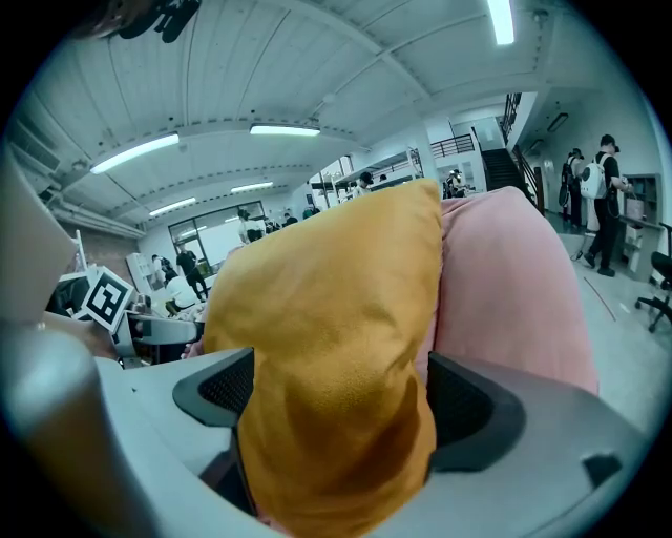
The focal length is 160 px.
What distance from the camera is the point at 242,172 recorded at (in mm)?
3357

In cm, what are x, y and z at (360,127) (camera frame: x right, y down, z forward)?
(53.8, -329.4, 280.8)

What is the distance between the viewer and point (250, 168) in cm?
336.3

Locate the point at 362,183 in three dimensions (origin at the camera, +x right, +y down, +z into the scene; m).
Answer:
(0.439, -1.531, 2.451)

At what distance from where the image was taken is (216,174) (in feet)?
9.654

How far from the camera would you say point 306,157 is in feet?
12.318

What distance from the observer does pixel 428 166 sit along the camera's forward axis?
92.03 inches

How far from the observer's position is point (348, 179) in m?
3.461

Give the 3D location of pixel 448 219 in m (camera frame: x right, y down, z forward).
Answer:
(0.152, -0.074, 0.183)

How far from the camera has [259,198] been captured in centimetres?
473.1

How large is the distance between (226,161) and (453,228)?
166.50 inches

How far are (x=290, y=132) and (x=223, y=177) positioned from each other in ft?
7.708

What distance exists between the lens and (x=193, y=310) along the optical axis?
2.115 meters

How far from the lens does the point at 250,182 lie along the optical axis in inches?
151.53

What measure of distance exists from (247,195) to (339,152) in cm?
329.2
